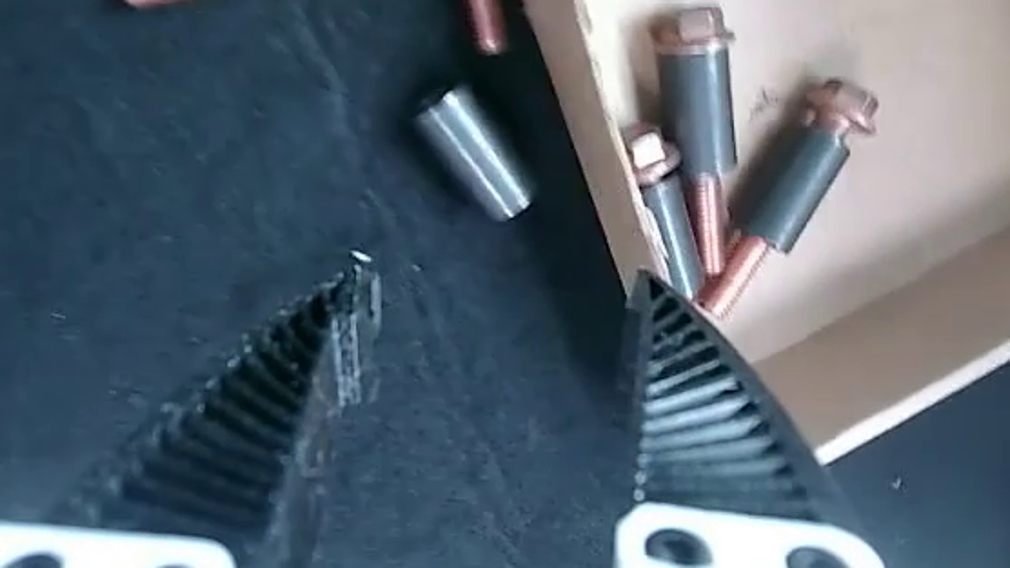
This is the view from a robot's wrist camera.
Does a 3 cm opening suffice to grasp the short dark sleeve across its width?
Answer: yes
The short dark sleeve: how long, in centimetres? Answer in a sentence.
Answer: At its longest, the short dark sleeve measures roughly 3.8 cm.
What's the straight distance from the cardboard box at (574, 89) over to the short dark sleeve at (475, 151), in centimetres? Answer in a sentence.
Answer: The short dark sleeve lies at a distance from the cardboard box of about 3.0 cm.
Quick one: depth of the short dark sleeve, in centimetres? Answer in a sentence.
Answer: Looking through the camera, the short dark sleeve is about 20.5 cm away.
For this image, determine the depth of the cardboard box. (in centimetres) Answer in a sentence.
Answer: The z-distance from the camera to the cardboard box is 20.6 cm.
